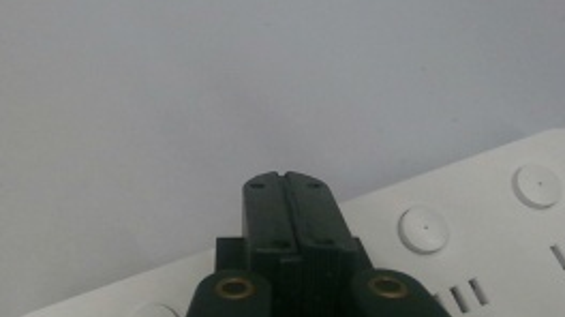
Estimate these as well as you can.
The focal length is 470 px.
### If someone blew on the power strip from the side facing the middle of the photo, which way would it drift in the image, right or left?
right

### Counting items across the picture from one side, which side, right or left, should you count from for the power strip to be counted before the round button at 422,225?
right

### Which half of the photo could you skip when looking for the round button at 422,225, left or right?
left

